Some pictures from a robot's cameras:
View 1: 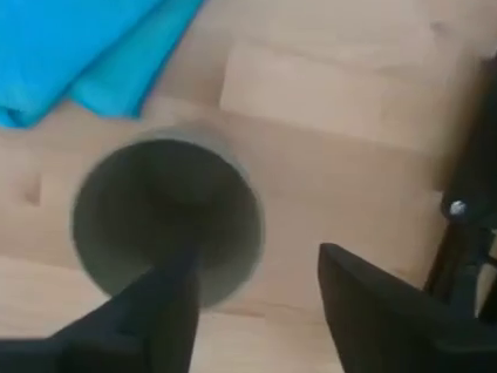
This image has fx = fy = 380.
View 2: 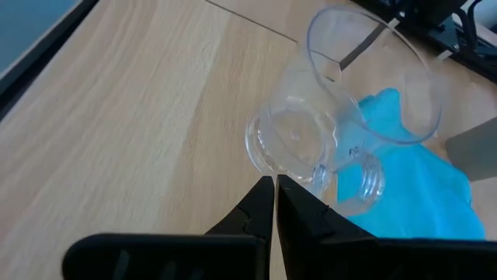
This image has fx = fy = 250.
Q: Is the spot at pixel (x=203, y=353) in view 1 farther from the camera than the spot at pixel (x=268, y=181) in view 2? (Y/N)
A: Y
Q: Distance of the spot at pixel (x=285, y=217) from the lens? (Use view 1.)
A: 293 mm
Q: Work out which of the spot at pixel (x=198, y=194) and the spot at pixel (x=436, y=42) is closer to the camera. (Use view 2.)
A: the spot at pixel (x=198, y=194)
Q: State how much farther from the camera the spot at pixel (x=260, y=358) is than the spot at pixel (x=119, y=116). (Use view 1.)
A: 63 mm
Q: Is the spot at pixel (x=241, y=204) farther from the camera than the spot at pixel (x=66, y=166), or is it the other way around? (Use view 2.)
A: the spot at pixel (x=66, y=166)
